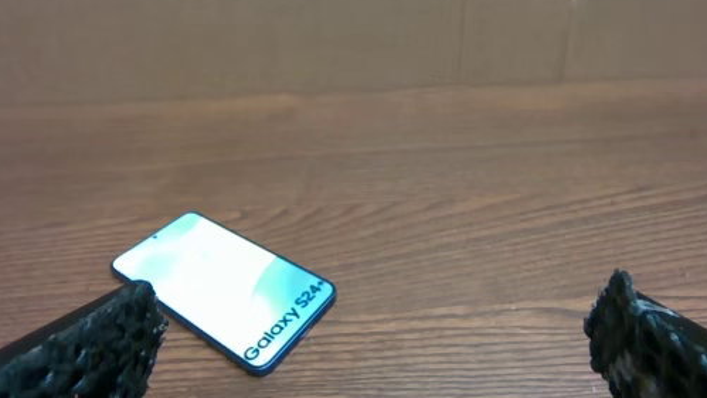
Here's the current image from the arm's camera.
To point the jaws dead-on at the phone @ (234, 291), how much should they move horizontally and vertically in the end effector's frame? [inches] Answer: left 3.9 in; down 5.9 in
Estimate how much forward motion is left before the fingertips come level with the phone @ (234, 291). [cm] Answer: 16.0 cm
